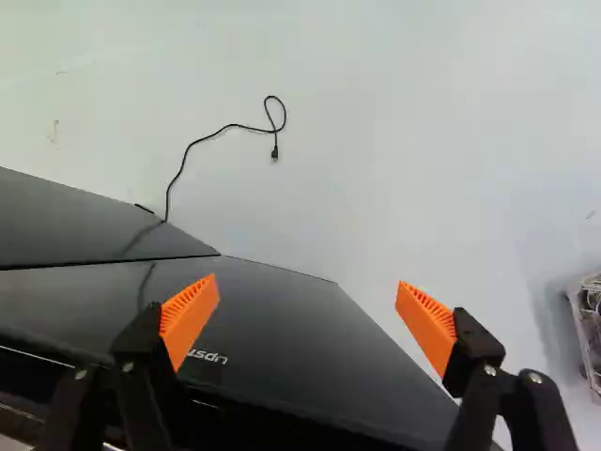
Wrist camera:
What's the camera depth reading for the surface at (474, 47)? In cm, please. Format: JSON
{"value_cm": 102.1}
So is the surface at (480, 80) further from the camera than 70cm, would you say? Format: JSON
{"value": true}
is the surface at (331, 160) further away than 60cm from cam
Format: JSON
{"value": true}
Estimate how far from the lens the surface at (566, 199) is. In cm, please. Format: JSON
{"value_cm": 98.4}
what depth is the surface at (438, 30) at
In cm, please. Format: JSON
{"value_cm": 102.3}
